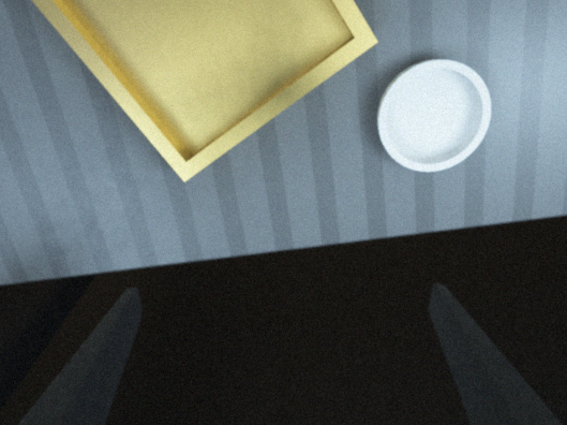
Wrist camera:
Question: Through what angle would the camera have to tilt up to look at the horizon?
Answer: Approximately 67°.

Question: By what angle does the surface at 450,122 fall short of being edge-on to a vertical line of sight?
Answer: Approximately 90°.

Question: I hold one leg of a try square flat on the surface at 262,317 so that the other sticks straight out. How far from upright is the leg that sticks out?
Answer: Approximately 90°.

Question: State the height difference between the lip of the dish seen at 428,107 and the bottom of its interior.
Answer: Approximately 9 millimeters.

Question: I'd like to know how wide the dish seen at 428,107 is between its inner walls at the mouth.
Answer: Approximately 50 millimeters.

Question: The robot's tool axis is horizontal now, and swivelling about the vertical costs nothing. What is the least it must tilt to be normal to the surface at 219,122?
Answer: Approximately 90°.

